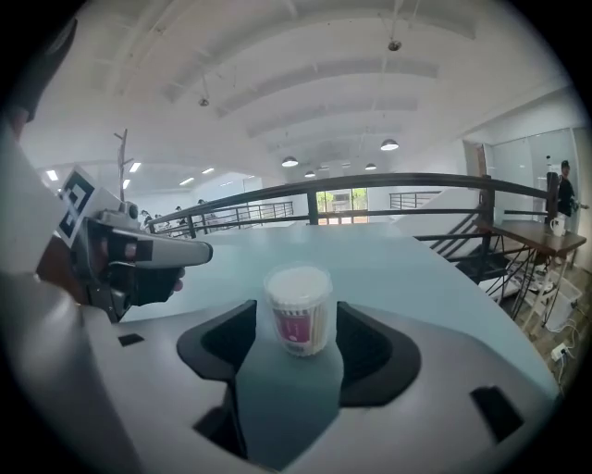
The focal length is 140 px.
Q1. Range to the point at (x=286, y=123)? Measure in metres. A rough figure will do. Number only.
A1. 3.94

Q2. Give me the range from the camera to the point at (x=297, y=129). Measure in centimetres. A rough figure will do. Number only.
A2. 423

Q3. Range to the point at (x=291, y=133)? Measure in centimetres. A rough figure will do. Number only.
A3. 449

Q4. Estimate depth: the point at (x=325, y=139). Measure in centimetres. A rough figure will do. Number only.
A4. 486

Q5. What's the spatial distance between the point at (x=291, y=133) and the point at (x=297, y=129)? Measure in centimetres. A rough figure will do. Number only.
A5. 33

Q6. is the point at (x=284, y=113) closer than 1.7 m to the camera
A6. no

